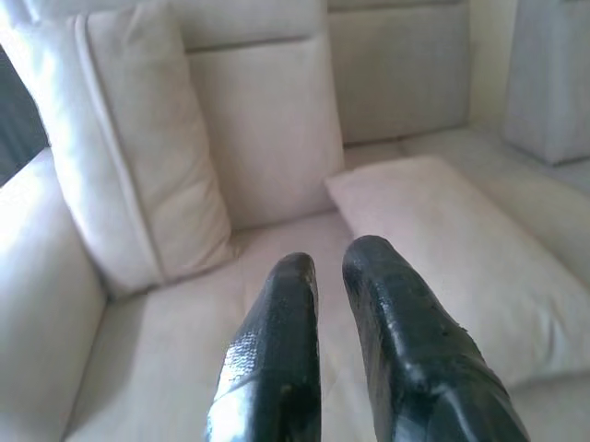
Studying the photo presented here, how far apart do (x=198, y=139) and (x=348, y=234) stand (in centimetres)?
37.4

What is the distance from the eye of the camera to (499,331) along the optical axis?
0.446 m

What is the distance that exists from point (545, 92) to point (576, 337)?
0.774m

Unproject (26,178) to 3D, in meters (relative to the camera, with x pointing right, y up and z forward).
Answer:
(-0.603, 0.108, 0.829)

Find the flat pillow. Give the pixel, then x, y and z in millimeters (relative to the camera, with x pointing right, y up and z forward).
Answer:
[461,248], at (243, -32, 543)

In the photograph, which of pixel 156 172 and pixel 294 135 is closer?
pixel 156 172

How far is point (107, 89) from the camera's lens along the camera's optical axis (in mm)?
633

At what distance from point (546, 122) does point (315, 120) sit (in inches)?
25.00

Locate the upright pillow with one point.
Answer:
(130, 156)

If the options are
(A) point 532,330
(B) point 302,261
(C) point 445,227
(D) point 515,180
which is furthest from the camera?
(D) point 515,180

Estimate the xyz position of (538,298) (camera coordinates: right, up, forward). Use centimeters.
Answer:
(30.8, -9.2, 46.8)

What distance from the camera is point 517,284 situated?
48.5 centimetres

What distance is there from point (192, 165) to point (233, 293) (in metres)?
0.262

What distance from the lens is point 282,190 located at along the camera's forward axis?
2.848 feet

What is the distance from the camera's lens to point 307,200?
88.5cm

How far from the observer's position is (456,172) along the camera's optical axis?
785 mm

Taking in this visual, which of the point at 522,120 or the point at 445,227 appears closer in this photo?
the point at 445,227

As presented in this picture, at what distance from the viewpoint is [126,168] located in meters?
0.665

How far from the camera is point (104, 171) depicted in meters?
0.661
